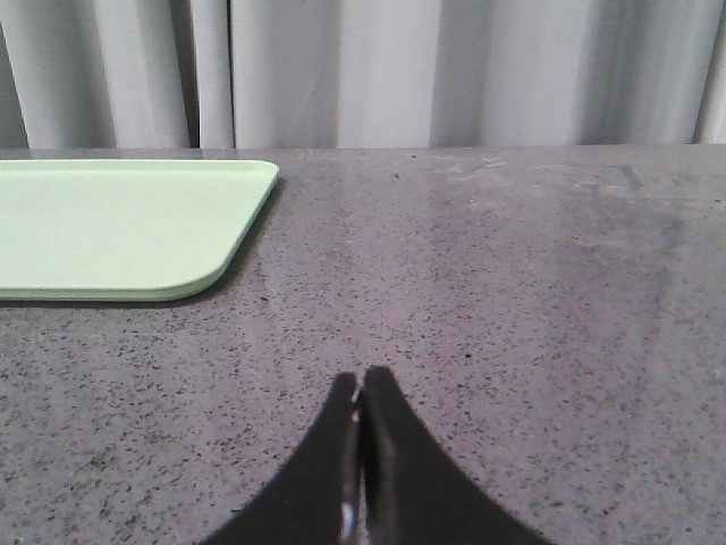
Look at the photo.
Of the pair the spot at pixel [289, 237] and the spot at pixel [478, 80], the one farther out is the spot at pixel [478, 80].
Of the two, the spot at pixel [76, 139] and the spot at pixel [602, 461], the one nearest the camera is the spot at pixel [602, 461].
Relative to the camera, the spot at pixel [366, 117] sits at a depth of 0.65 metres.
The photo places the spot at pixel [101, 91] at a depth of 0.67 metres.
